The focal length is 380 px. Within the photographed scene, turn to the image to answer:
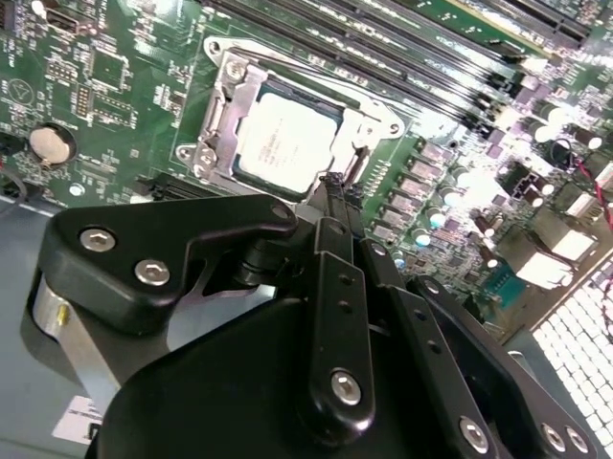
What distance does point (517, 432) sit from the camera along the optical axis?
79 mm

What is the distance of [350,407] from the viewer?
2.33 inches

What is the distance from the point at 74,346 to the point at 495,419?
0.092 meters

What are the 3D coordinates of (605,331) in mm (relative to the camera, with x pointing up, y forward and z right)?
(-48, 172, 138)

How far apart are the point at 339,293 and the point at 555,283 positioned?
170 millimetres

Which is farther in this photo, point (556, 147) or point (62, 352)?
point (556, 147)

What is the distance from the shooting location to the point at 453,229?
0.219 metres

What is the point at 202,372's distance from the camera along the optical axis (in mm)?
62

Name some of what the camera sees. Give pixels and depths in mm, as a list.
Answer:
- green motherboard (125,115): 192 mm

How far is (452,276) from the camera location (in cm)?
23.7

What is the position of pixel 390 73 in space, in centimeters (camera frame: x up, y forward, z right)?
(7.2, 17.6, 4.0)

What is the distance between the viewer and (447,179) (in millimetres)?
203

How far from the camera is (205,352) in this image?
0.216 ft

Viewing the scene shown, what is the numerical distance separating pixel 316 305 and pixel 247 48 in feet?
0.454

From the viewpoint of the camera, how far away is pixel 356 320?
80mm

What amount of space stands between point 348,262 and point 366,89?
107mm

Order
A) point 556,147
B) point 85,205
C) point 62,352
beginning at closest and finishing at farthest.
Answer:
point 62,352 < point 556,147 < point 85,205

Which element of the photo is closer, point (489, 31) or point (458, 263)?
point (489, 31)
